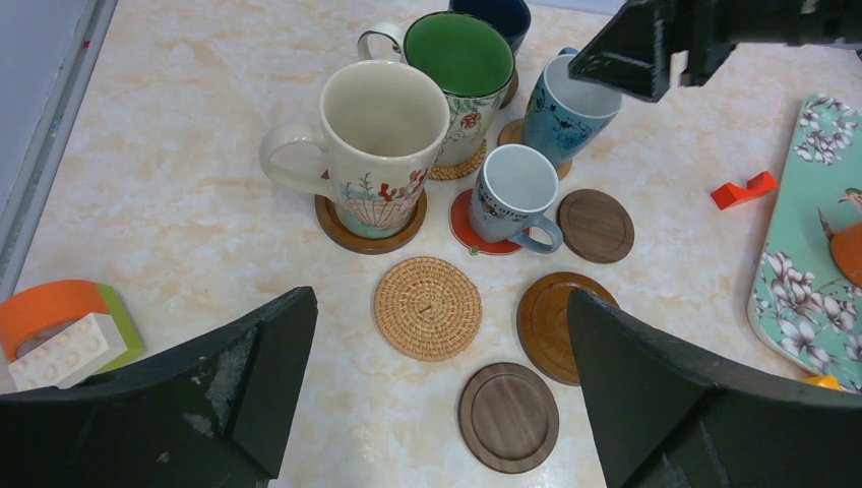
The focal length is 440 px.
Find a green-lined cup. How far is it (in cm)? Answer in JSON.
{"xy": [450, 45], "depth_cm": 41.9}
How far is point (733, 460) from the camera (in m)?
0.065
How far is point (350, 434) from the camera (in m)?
0.351
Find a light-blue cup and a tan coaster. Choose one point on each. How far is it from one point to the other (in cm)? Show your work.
Light-blue cup: at (561, 111), depth: about 40.0 cm
Tan coaster: at (426, 295), depth: about 40.7 cm
Gap in the image plane: about 20.9 cm
Depth gap = 40.7 - 40.0 = 0.7 cm
Straight-line distance = sqrt(gap in the image plane^2 + depth gap^2) = sqrt(20.9^2 + 0.7^2) = 20.9 cm
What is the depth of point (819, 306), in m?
0.491
